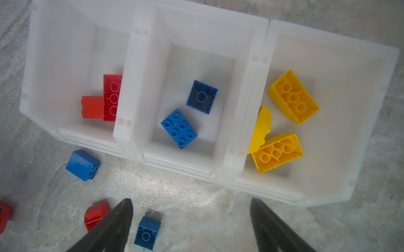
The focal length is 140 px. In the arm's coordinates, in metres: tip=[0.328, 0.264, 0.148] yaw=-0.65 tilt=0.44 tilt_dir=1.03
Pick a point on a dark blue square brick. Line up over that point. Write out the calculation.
Dark blue square brick: at (202, 97)
Going straight down, the gripper lands at: (199, 165)
Offset right in the picture ~ 0.003 m
Offset up in the picture ~ 0.083 m
Picture right, in the arm's axes = (cos(yaw), sin(yaw)) = (cos(-0.65), sin(-0.65)) = (0.796, -0.605)
Picture up, in the arm's axes = (-sin(yaw), cos(yaw)) = (0.605, 0.796)
Move = offset right * picture right + offset up * picture up = 0.003 * (0.796, -0.605) + 0.083 * (0.605, 0.796) = (0.053, 0.064) m
Target = tip + move = (0.328, 0.264) + (0.053, 0.064) = (0.381, 0.328) m
Length of the move = sqrt(0.053**2 + 0.064**2) = 0.083 m
Already lined up (within 0.02 m)? 0.083 >= 0.02, so no
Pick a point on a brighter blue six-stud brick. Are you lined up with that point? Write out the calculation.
Brighter blue six-stud brick: at (179, 129)
Going straight down, the gripper lands at: (199, 165)
Offset right in the picture ~ -0.030 m
Offset up in the picture ~ 0.044 m
Picture right, in the arm's axes = (cos(yaw), sin(yaw)) = (cos(-0.65), sin(-0.65)) = (0.796, -0.605)
Picture up, in the arm's axes = (-sin(yaw), cos(yaw)) = (0.605, 0.796)
Move = offset right * picture right + offset up * picture up = -0.030 * (0.796, -0.605) + 0.044 * (0.605, 0.796) = (0.003, 0.053) m
Target = tip + move = (0.328, 0.264) + (0.003, 0.053) = (0.331, 0.317) m
Length of the move = sqrt(0.003**2 + 0.053**2) = 0.053 m
Lined up (within 0.02 m)? 0.053 >= 0.02, so no
